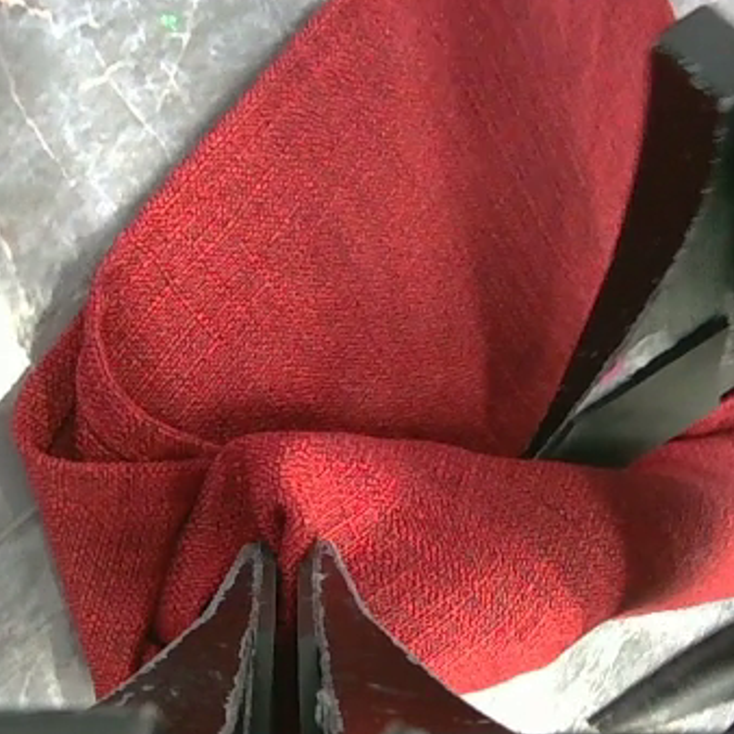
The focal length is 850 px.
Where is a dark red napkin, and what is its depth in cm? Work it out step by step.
Pixel: (322, 339)
Endpoints: (290, 47), (510, 676)
Size in pixels = √((510 - 290)² + (676 - 47)²) = 666 px
True size ≈ 12.8 cm
Distance from the camera = focal length × true size / size in pixels = 850 × 12.8 / 666 = 16.3 cm
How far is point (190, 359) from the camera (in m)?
0.155
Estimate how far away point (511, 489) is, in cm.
17.4
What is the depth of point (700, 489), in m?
0.211
